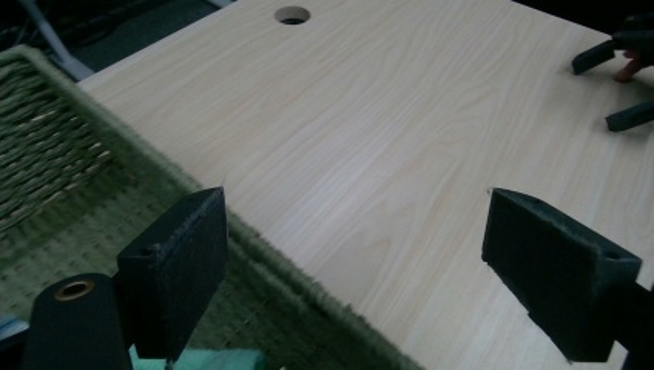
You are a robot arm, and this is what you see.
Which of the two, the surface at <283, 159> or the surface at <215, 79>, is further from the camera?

The surface at <215, 79>.

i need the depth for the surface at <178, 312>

Depth: 6.9 centimeters.

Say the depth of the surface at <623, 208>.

Roughly 29.7 centimeters from the viewpoint.

